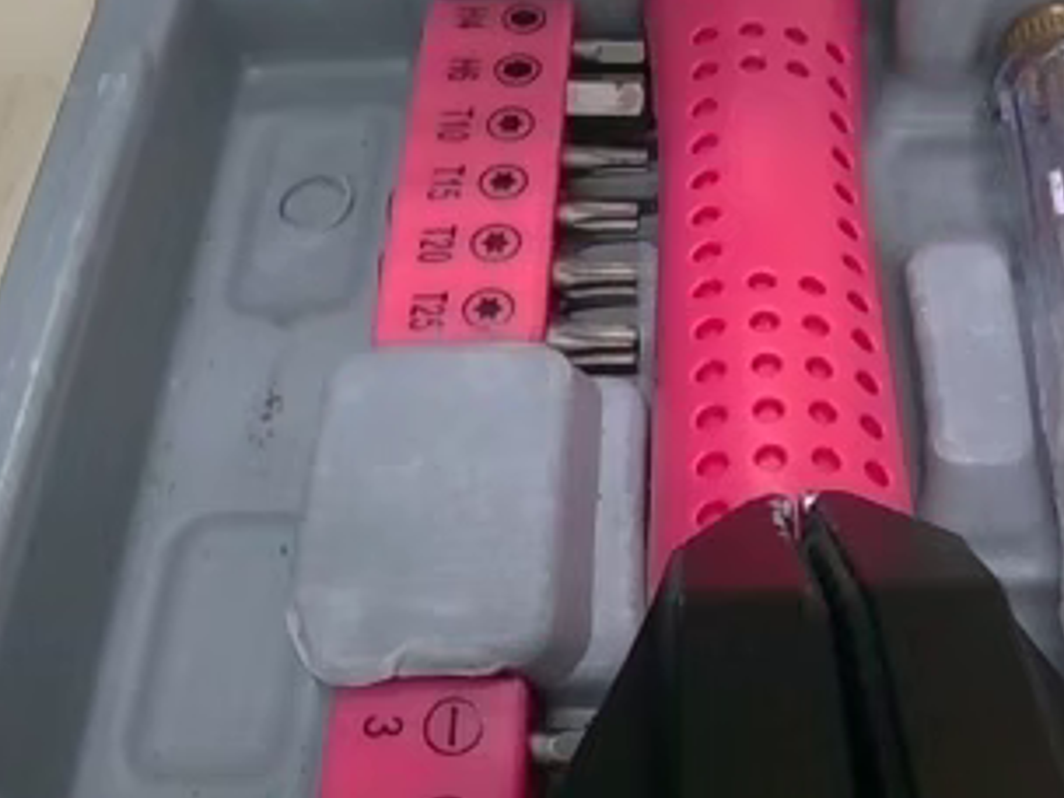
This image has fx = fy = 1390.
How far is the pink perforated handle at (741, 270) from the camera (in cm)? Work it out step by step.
Physical size ≈ 2.0 cm
Opposite edges: (657, 271), (878, 270)
Apparent size = √((878 - 657)² + (271 - 270)²) = 221 px
Distance from the camera = focal length · physical size / apparent size = 1390 · 2.0 / 221 = 12.6 cm
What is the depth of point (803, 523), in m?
0.102
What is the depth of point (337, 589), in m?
0.110
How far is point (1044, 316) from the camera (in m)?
0.126
